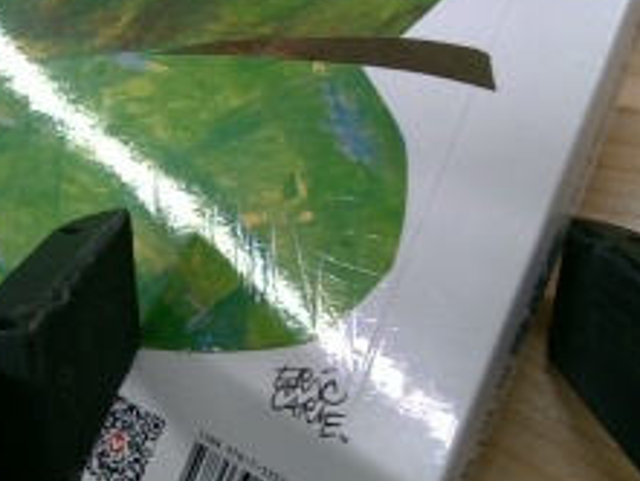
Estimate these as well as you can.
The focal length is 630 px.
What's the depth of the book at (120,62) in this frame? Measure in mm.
Approximately 101mm
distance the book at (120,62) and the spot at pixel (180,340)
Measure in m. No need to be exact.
Approximately 0.05m
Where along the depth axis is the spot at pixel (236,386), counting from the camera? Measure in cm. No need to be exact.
Approximately 9cm
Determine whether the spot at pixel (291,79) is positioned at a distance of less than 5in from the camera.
Yep
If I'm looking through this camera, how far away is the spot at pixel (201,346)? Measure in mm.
Approximately 88mm
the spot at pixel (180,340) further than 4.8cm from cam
Yep
